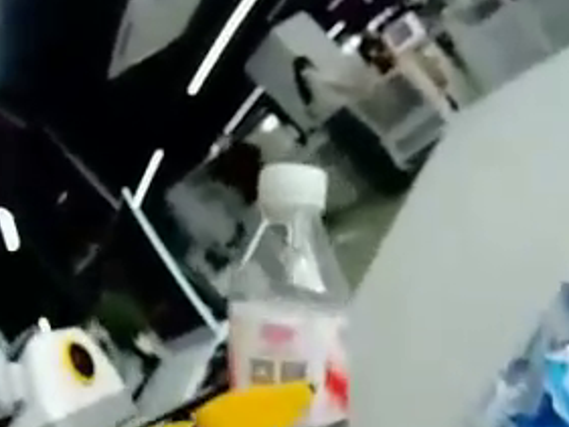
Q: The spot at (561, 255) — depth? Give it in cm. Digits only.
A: 36.3
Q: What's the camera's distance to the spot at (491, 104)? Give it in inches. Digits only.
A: 36.3
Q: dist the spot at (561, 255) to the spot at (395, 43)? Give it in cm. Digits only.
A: 335.0
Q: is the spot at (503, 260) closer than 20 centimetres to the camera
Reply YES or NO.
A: NO
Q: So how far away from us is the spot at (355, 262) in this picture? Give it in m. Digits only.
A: 3.248
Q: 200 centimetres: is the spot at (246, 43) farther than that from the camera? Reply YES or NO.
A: YES
